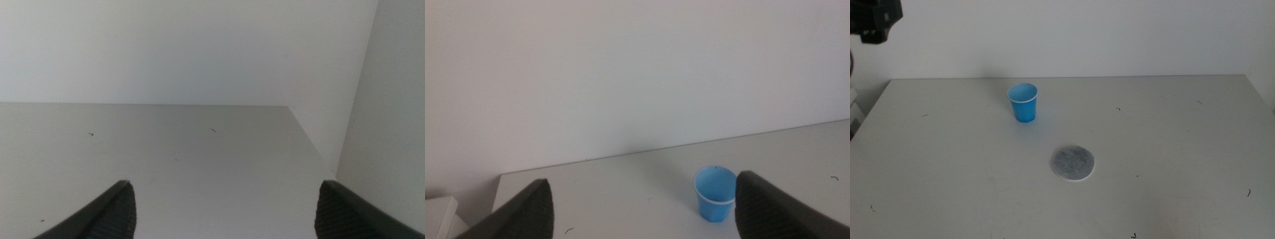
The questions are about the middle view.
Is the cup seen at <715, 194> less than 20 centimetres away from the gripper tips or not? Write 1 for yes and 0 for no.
0
